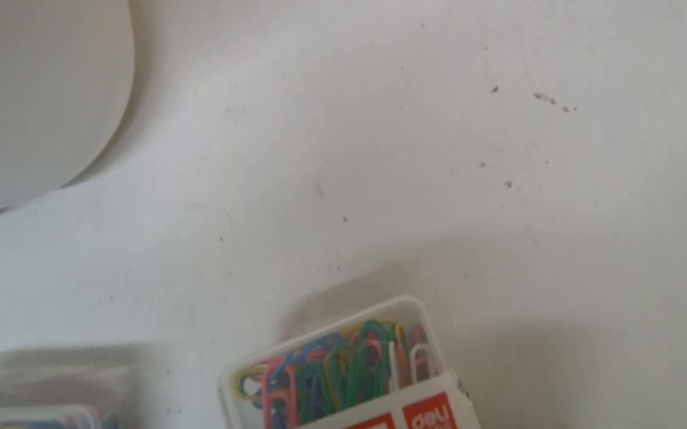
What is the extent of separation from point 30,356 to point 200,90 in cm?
8.7

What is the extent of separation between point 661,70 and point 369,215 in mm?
92

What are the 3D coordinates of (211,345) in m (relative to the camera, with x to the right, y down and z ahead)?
(-0.036, 0.035, 0.121)

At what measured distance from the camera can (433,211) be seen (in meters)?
0.12

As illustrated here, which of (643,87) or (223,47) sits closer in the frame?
(643,87)

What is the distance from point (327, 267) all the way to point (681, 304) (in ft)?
0.32

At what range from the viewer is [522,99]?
0.381 feet

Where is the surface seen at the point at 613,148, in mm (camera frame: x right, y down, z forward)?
(77, -17, 108)

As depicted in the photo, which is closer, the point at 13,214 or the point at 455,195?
the point at 455,195

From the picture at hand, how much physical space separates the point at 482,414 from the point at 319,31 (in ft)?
0.38

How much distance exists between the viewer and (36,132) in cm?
11.1

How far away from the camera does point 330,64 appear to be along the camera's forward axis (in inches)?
5.14

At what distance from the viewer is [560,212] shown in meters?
0.11

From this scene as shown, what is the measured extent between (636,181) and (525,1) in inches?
2.34

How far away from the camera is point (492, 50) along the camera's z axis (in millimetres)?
121

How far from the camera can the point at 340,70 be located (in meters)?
0.13

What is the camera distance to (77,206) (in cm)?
13.7

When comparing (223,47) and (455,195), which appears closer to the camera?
(455,195)

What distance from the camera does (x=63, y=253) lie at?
13.5cm

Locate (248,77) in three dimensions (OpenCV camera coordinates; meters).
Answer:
(-0.027, -0.038, 0.135)
